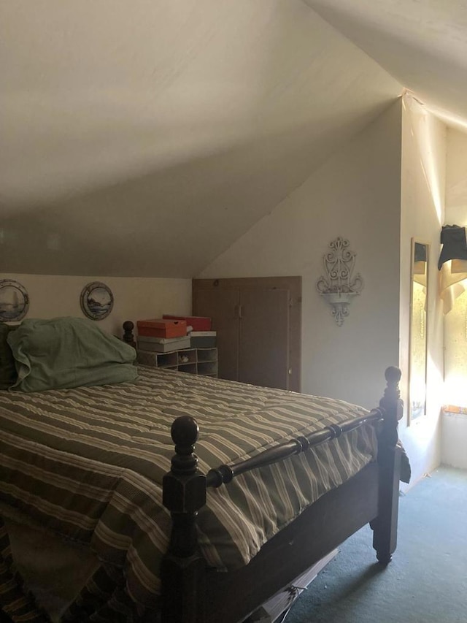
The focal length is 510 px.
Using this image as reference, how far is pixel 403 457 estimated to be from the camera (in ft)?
8.30

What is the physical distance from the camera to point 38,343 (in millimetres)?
2896

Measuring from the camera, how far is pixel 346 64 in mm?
2678

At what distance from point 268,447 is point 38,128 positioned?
5.51 feet

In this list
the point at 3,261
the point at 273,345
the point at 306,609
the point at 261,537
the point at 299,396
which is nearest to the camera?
the point at 261,537

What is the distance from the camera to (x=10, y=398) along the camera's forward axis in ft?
8.49

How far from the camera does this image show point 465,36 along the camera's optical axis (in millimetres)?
1537

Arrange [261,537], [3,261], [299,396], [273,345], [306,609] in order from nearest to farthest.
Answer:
[261,537] → [306,609] → [299,396] → [3,261] → [273,345]

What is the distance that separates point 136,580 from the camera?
4.63 feet

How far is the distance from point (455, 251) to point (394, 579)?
2201 mm

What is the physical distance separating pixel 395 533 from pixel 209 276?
2.45 m

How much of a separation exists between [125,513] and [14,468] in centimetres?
67

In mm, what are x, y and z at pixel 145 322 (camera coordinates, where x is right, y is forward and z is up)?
(-656, 3795, -82)

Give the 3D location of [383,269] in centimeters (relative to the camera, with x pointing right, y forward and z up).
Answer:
(97, 327, 27)

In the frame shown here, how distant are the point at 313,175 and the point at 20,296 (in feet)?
7.08

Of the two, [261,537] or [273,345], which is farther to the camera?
[273,345]

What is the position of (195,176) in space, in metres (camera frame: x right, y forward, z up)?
(-0.23, 3.11, 0.83)

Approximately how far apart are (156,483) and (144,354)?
2.22 metres

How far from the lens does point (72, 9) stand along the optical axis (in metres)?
1.80

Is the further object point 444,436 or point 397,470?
point 444,436

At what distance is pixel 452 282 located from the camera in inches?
143

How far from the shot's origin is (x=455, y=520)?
2988mm

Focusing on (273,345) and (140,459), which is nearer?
(140,459)
